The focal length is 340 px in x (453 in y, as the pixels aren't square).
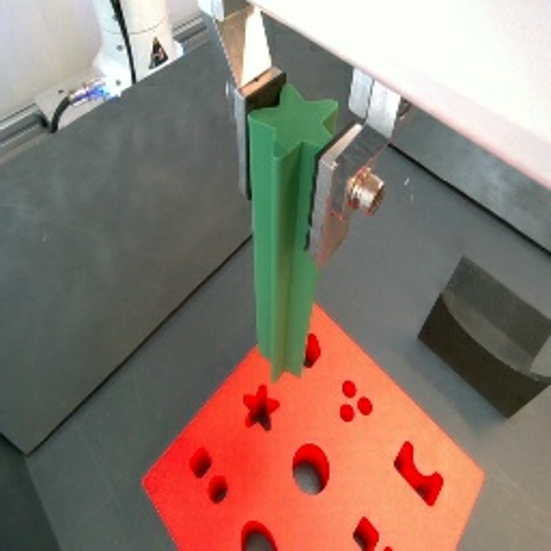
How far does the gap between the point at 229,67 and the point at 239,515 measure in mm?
280

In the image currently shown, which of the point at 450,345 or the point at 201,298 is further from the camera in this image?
the point at 201,298

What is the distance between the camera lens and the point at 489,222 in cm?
53.6

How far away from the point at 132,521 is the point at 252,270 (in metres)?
0.272

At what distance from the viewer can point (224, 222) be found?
48.8 centimetres

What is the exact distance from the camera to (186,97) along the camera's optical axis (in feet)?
1.478

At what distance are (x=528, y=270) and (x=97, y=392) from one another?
605mm

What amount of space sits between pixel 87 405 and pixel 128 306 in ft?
0.323

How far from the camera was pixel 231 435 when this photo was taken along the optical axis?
33.3 centimetres

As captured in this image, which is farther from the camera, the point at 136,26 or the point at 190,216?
the point at 136,26

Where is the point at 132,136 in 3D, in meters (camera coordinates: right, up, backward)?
(-0.169, 0.131, -0.415)

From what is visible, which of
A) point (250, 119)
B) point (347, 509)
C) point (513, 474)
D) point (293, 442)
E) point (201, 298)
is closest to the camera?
point (250, 119)

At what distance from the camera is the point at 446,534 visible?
0.964ft

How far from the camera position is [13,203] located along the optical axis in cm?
34.7

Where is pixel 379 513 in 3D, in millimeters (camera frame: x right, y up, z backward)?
(100, -159, -301)

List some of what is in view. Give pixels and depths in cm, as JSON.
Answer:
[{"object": "red block", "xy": [356, 457], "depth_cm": 32.3}]

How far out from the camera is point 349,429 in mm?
336

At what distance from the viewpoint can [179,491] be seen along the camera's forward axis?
1.014ft
